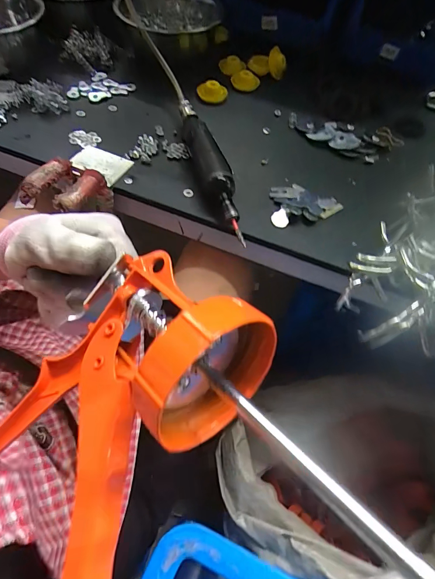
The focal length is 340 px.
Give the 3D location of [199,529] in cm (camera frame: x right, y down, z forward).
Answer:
(-1.7, 22.4, 31.4)

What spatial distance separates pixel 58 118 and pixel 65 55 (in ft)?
0.519

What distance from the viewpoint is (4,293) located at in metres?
0.381

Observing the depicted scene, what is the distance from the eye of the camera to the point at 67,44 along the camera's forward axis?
22.51 inches

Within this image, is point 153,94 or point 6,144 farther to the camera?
point 153,94

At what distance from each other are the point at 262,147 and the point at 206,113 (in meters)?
0.118

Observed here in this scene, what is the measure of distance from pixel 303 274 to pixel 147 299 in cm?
30.0

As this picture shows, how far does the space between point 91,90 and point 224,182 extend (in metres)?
0.320

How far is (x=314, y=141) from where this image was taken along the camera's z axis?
49.8 cm

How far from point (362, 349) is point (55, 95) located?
25.75 inches

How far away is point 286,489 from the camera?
67.2 centimetres

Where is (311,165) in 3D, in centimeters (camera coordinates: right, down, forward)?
(13.3, -17.6, 47.5)

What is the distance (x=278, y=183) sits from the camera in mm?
456

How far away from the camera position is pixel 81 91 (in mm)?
535

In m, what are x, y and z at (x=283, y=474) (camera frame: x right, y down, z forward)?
(0.131, 0.370, 0.673)

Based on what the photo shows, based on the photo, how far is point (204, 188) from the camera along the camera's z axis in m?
0.426

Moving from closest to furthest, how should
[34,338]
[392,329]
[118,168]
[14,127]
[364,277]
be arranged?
1. [392,329]
2. [364,277]
3. [34,338]
4. [118,168]
5. [14,127]

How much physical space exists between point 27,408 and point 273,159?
432mm

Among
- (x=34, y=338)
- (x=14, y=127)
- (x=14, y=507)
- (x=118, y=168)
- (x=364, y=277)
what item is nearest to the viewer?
(x=14, y=507)

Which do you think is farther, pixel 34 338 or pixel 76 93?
pixel 76 93

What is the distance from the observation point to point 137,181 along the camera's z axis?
1.480 ft

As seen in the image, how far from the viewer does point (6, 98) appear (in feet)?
1.677
